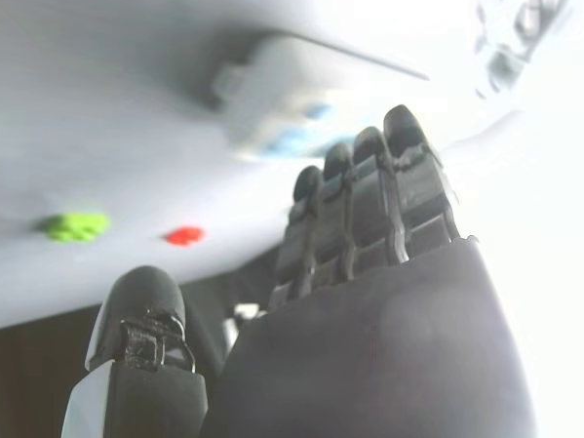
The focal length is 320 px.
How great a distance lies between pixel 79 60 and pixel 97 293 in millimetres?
531

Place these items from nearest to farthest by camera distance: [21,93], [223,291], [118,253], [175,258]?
1. [21,93]
2. [118,253]
3. [175,258]
4. [223,291]

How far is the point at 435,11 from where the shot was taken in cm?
18.3

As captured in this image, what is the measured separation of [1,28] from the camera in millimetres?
117

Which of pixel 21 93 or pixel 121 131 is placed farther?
pixel 121 131

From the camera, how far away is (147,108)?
18.3cm

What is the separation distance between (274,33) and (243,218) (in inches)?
12.30

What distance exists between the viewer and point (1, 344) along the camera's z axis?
1.917 feet

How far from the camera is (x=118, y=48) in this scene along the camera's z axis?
0.463ft

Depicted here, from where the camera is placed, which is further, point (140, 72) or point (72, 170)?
point (72, 170)

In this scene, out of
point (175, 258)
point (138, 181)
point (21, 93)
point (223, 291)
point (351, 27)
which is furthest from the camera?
point (223, 291)

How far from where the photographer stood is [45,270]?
14.34 inches

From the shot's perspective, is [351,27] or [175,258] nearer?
[351,27]

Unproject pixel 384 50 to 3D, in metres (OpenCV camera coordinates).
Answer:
(0.060, -0.108, 0.204)

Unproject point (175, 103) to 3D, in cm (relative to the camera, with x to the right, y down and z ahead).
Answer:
(-6.6, -6.6, 18.7)

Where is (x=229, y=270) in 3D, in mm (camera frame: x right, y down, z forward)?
(-165, 138, 844)

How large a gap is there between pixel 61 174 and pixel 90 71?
9.3 cm

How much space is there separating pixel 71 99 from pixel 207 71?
0.066 m

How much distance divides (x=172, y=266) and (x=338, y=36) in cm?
50.5

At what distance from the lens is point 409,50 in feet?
0.693

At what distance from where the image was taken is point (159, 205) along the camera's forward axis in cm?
31.3

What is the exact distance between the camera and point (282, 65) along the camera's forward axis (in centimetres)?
15.7

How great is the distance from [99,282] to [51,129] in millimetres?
402
